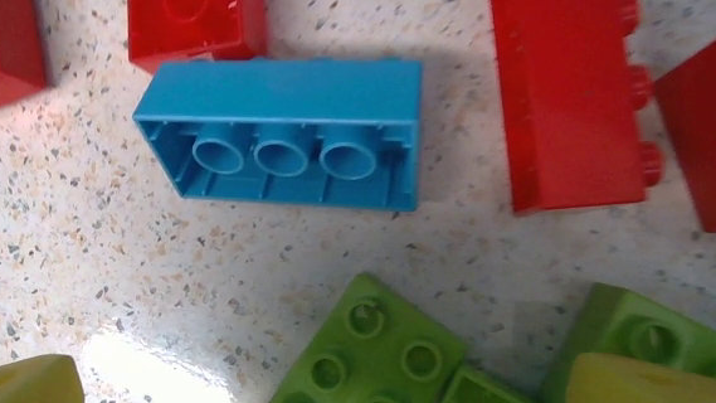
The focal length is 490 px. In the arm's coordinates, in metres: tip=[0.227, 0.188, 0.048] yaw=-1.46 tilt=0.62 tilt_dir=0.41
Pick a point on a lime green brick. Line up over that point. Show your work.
Lime green brick: at (351, 399)
Where the gripper would land: (346, 353)
Offset right in the picture: about 0.001 m
Offset up in the picture: about -0.011 m
Picture right, in the arm's axes = (cos(yaw), sin(yaw)) = (cos(-1.46), sin(-1.46)) = (0.111, -0.994)
Picture up, in the arm's axes = (-sin(yaw), cos(yaw)) = (0.994, 0.111)
Move = offset right * picture right + offset up * picture up = 0.001 * (0.111, -0.994) + (-0.011) * (0.994, 0.111) = (-0.011, -0.002) m
Goal = tip + move = (0.227, 0.188) + (-0.011, -0.002) = (0.216, 0.186) m
Length of the move = sqrt((-0.011)^2 + (-0.002)^2) = 0.011 m
Lined up already (within 0.02 m)? 0.011 < 0.02, so yes
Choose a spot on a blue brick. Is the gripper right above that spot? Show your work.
Blue brick: at (288, 136)
Where the gripper would land: (346, 353)
Offset right in the picture: about -0.009 m
Offset up in the picture: about 0.050 m
Picture right, in the arm's axes = (cos(yaw), sin(yaw)) = (cos(-1.46), sin(-1.46)) = (0.111, -0.994)
Picture up, in the arm's axes = (-sin(yaw), cos(yaw)) = (0.994, 0.111)
Move = offset right * picture right + offset up * picture up = -0.009 * (0.111, -0.994) + 0.050 * (0.994, 0.111) = (0.049, 0.014) m
Goal = tip + move = (0.227, 0.188) + (0.049, 0.014) = (0.276, 0.202) m
Length of the move = sqrt(0.049^2 + 0.014^2) = 0.051 m
Lined up (within 0.02 m)? 0.051 >= 0.02, so no
